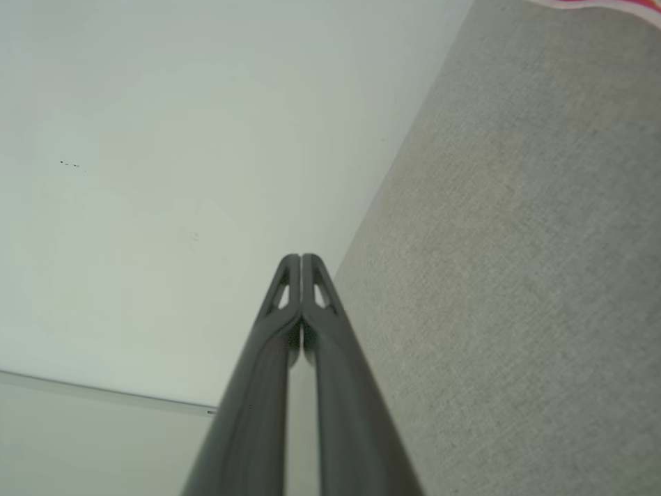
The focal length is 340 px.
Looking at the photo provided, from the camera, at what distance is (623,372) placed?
0.460ft

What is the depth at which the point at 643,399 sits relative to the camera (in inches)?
5.22

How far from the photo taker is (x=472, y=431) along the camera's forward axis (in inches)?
7.73

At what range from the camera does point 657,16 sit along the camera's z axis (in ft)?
0.52

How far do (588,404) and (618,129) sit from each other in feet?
0.40

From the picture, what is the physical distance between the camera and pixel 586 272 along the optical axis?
16.3 cm

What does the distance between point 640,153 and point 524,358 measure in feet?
0.35

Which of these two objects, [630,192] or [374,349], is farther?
[374,349]

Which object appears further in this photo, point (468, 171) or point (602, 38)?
point (468, 171)

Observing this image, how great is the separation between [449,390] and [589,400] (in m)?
0.08

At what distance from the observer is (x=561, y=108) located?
196 mm

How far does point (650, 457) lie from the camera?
0.414 feet

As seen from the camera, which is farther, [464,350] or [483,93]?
[483,93]

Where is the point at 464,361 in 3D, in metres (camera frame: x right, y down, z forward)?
(0.080, 0.068, 0.213)

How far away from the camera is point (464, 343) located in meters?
0.22

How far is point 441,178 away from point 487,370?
0.16 metres

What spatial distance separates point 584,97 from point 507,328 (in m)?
0.13

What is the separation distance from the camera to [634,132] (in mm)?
157

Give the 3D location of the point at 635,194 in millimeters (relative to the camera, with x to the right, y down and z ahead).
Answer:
(129, -23, 151)

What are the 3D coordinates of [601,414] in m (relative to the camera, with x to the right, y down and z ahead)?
(0.109, 0.067, 0.143)

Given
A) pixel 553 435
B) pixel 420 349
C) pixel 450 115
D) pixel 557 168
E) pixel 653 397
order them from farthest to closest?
pixel 450 115 > pixel 420 349 > pixel 557 168 > pixel 553 435 > pixel 653 397

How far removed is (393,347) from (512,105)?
197mm

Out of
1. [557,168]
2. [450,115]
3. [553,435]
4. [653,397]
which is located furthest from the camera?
[450,115]
